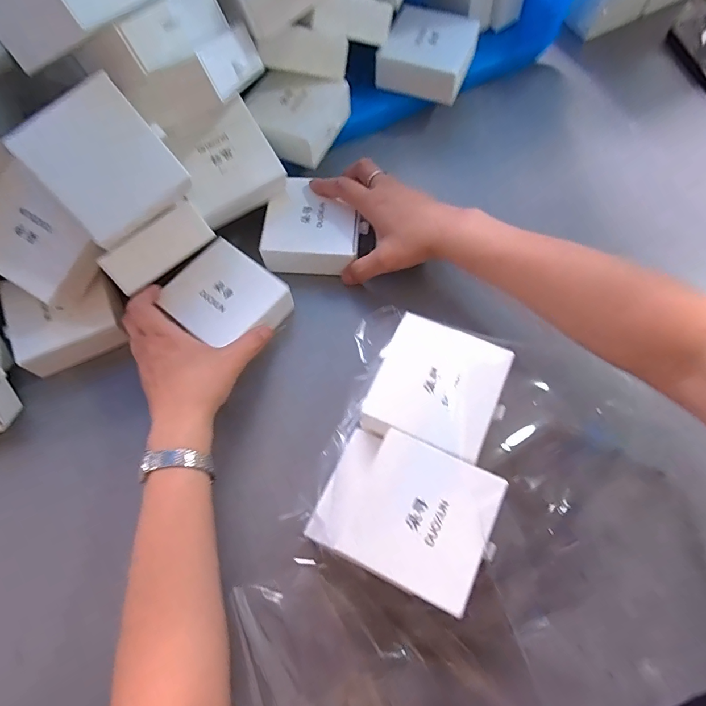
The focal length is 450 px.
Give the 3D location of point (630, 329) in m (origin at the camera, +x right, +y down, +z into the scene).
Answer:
(0.192, -0.016, 0.310)

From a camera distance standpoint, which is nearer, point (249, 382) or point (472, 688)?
point (472, 688)

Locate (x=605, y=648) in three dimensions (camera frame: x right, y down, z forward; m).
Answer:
(0.190, 0.223, 0.329)

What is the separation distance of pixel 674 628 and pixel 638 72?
0.608 m

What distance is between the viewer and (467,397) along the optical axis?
0.332 meters

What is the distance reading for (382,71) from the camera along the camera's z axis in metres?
0.507

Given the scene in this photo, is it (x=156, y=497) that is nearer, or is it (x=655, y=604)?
(x=156, y=497)

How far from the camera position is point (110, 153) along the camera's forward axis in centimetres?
35.2

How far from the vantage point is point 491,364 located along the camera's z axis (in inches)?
13.42

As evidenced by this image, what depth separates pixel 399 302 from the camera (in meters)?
0.481

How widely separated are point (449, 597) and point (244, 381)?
25.6cm

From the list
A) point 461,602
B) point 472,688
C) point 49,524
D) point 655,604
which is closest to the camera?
point 461,602

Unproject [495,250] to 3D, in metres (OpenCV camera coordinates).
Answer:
(0.114, -0.082, 0.362)

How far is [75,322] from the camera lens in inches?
15.81

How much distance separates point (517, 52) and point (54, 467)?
27.15 inches

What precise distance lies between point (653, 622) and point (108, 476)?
0.464m

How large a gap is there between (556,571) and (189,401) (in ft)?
1.052

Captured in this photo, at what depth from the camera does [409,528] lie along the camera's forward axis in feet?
0.968

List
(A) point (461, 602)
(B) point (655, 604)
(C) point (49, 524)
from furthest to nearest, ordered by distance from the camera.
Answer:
(C) point (49, 524) → (B) point (655, 604) → (A) point (461, 602)

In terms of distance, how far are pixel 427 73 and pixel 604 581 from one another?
0.519 meters

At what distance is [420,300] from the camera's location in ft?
1.543

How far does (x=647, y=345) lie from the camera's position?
0.995 feet

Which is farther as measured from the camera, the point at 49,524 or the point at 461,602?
the point at 49,524
